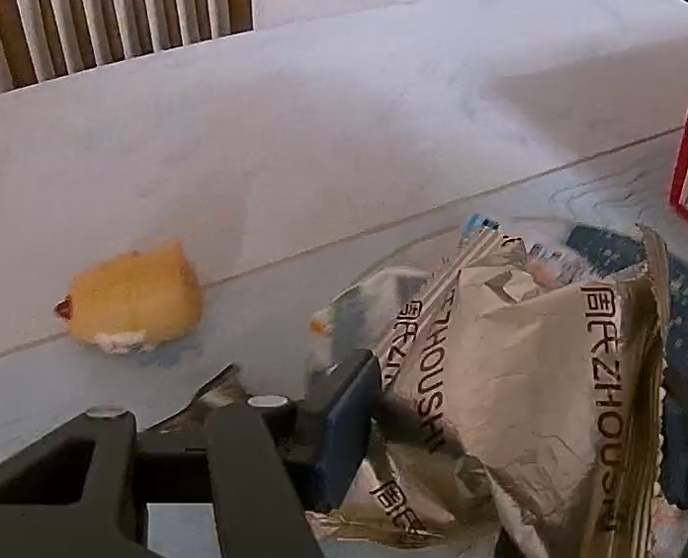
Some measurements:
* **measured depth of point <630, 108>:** 20.4 inches
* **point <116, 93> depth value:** 22.4 inches
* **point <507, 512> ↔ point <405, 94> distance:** 18.5 inches
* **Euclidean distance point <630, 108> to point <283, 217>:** 10.9 inches
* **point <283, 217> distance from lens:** 17.6 inches
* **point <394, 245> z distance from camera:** 16.7 inches
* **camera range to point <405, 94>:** 21.5 inches
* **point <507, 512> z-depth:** 4.4 inches
